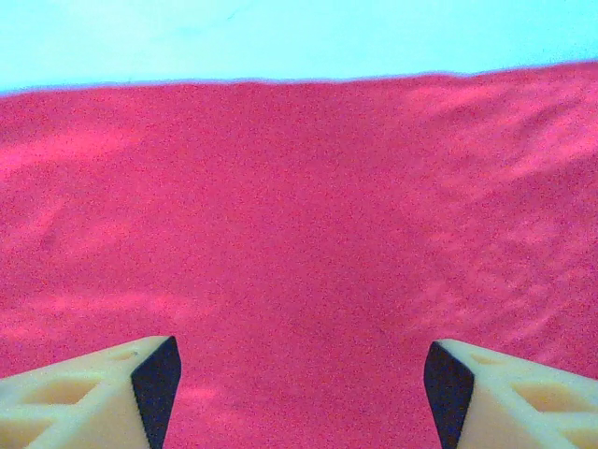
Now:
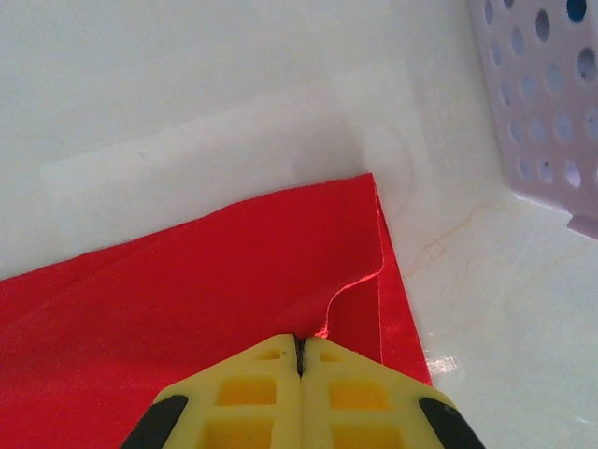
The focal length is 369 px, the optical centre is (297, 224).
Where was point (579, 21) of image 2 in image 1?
out of view
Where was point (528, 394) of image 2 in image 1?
out of view
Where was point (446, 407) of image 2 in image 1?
on the gripper
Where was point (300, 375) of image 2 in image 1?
on the gripper
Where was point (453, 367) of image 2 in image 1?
out of view
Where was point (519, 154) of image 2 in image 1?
out of view
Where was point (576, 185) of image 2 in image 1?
out of view
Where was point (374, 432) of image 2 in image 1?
on the gripper
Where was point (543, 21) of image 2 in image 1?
out of view
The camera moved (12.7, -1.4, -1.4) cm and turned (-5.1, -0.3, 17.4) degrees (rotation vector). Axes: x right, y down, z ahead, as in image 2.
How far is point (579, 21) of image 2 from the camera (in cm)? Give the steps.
Same point in image 1: out of view, so can't triangulate
Depth ≈ 9.2 cm
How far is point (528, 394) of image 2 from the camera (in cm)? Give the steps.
Same point in image 1: out of view, so can't triangulate
Depth ≈ 18.1 cm
